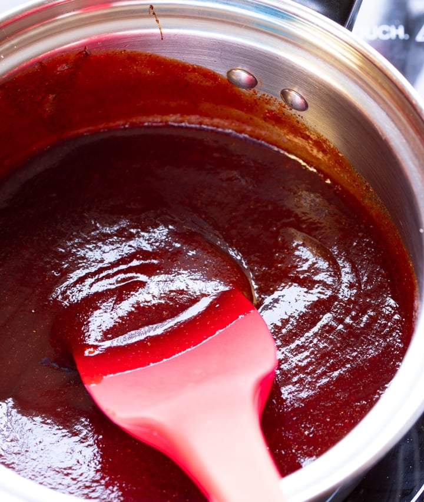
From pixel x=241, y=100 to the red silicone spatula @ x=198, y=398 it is 12.7 cm.
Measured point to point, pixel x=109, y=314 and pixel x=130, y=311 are 0.7 cm apart.
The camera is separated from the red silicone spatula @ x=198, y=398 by 26.0 cm.
